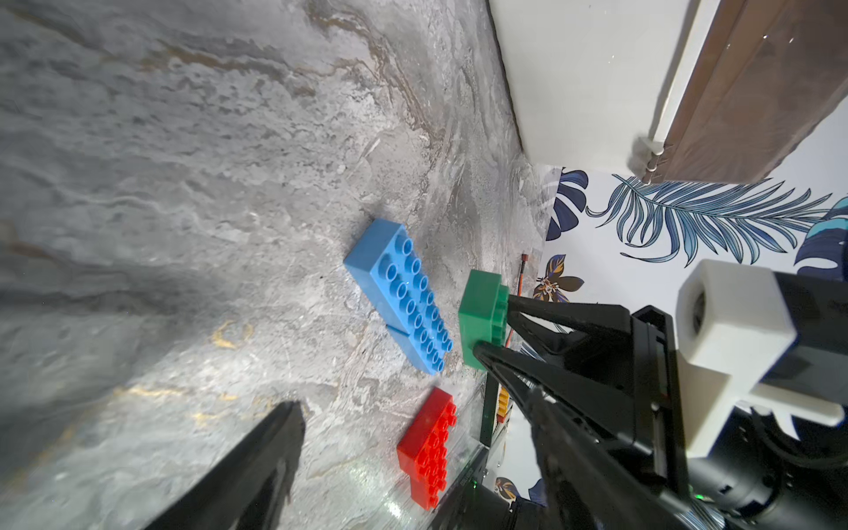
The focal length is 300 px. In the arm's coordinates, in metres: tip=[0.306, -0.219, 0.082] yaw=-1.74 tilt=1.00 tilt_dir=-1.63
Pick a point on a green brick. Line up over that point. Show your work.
Green brick: pixel (482, 316)
Spot straight below the gripper: (281, 339)
Gap right in the image ≈ 0.101 m
Gap up in the image ≈ -0.024 m, after correcting for the viewing angle (in raw pixels, the point is above the landing spot)
Image right, in the arm's axes = (cos(yaw), sin(yaw)) = (cos(-1.74), sin(-1.74)) = (-0.168, -0.986)
Image up, in the arm's axes = (-sin(yaw), cos(yaw)) = (0.986, -0.168)
Move = gap right × image right + gap up × image up = 0.101 × (-0.168, -0.986) + (-0.024) × (0.986, -0.168) = (-0.041, -0.096) m
Goal = tip + move = (0.306, -0.219) + (-0.041, -0.096) = (0.265, -0.315) m
Distance to move = √((-0.041)² + (-0.096)²) = 0.104 m
Lined up before the move (within 0.02 m)? 0.104 ≥ 0.02, so no
